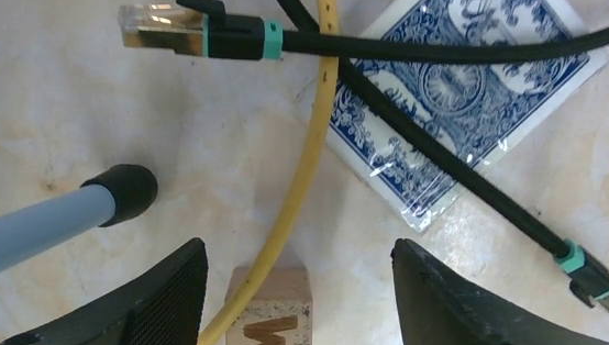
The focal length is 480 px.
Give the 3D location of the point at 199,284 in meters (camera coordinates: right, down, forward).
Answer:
(-0.031, 0.032, 0.137)

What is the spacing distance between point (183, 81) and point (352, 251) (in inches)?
3.61

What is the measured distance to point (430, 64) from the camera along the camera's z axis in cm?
16.1

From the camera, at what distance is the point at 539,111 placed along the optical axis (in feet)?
0.54

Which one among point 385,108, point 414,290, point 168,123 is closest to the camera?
point 414,290

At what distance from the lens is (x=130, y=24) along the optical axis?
0.416 ft

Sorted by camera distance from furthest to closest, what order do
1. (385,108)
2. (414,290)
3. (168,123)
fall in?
(168,123) > (385,108) > (414,290)

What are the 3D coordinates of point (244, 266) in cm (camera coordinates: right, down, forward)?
(-2.4, 3.7, 18.6)

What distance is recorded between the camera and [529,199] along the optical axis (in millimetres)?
188

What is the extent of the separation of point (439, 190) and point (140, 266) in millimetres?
118

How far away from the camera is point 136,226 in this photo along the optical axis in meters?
0.18

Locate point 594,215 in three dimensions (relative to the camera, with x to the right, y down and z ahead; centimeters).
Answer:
(11.7, 1.8, 19.1)

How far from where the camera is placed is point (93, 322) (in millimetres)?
82

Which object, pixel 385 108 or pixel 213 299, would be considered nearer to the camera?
pixel 385 108

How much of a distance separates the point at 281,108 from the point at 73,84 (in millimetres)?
77

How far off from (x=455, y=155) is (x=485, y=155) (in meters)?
0.01

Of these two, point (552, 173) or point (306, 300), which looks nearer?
point (306, 300)

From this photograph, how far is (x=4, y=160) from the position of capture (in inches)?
6.95

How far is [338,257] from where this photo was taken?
18.8cm

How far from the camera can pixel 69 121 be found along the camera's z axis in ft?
0.58

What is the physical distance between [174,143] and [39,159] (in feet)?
0.17

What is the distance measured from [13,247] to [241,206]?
8.3 centimetres

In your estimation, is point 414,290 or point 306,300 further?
point 306,300
